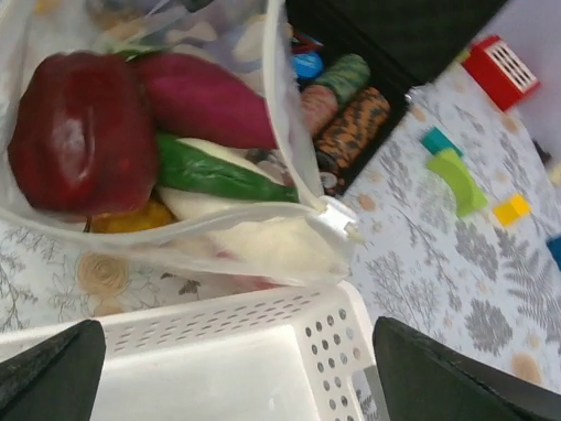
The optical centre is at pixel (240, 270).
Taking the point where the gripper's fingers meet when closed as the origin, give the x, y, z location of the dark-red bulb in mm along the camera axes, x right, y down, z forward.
-72, -79, 63
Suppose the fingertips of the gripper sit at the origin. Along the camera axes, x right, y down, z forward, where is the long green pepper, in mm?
-10, -69, 109
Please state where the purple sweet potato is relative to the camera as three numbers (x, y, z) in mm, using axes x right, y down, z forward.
-19, -91, 256
